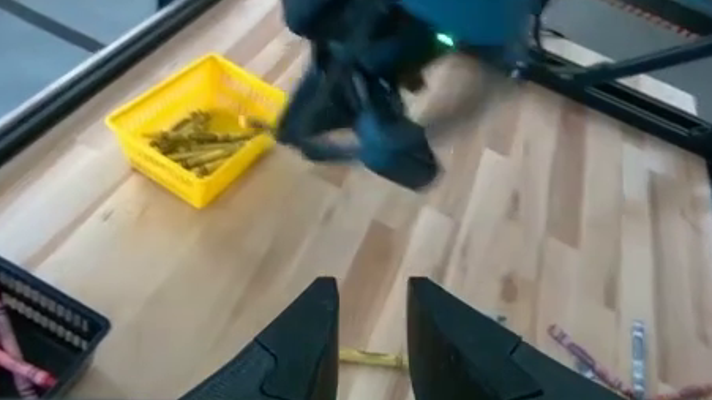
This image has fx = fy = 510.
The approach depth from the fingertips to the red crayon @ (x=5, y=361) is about 18.5 centimeters.
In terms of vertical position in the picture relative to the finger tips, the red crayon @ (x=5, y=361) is further down.
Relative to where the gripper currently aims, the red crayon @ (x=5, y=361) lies 22.6 centimeters to the left and 15.1 centimeters down.
